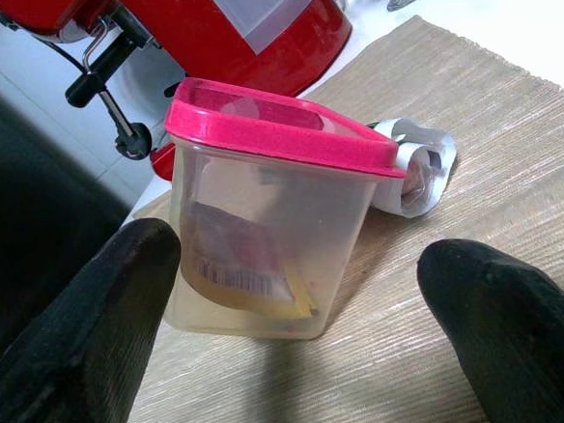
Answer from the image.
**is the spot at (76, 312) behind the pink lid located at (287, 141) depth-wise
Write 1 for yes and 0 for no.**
0

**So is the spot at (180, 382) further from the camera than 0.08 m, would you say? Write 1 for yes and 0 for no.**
1

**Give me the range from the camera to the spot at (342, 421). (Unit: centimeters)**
Roughly 10 cm from the viewpoint.

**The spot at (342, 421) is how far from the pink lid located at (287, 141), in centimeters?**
The distance is about 7 cm.

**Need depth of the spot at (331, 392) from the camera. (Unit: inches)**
Its depth is about 4 in.

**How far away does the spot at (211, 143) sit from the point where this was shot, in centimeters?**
Roughly 10 cm from the viewpoint.

